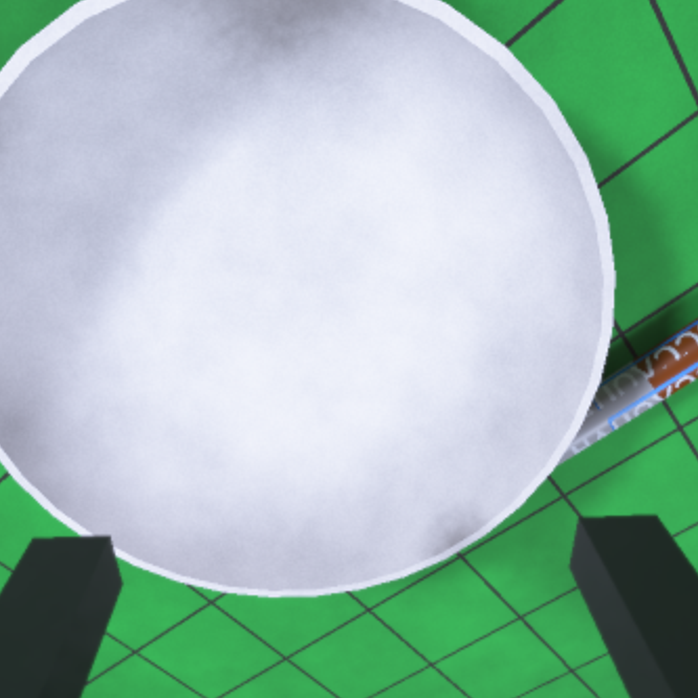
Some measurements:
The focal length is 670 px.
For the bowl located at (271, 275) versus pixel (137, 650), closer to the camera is the bowl located at (271, 275).
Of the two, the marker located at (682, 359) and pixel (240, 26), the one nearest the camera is pixel (240, 26).
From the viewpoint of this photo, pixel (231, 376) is 23.2 centimetres away.
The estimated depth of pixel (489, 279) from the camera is 21.0 centimetres.
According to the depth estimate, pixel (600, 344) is 18.5 centimetres from the camera.
